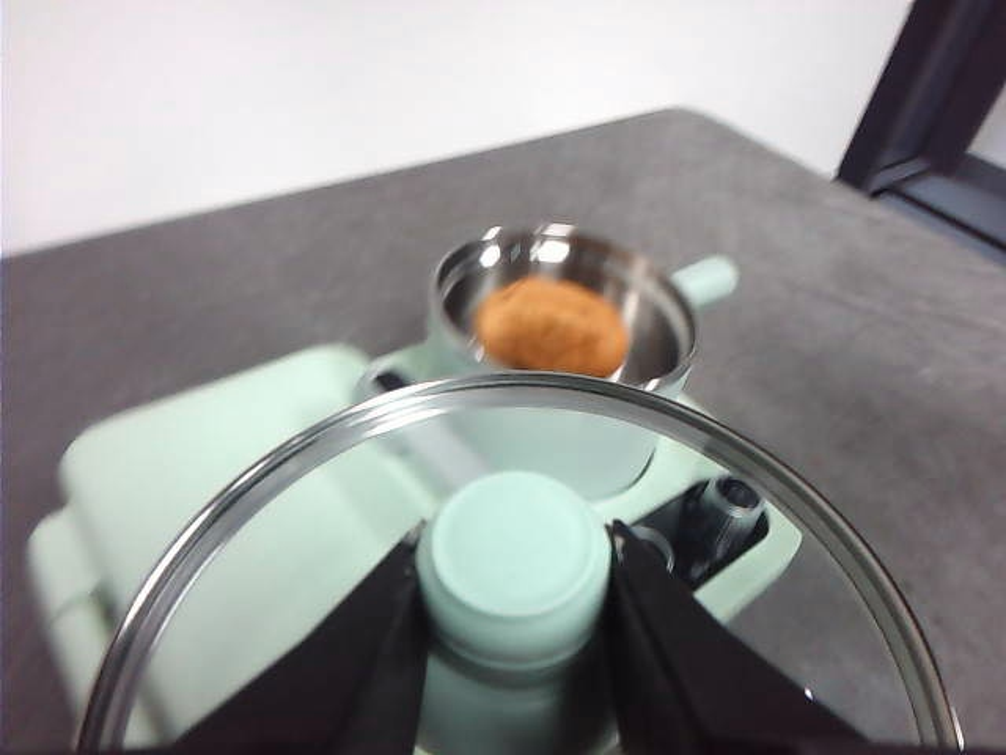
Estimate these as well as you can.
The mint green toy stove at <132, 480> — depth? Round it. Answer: That's 34 centimetres.
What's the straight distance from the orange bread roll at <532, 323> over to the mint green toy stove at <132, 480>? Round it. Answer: It's about 22 centimetres.
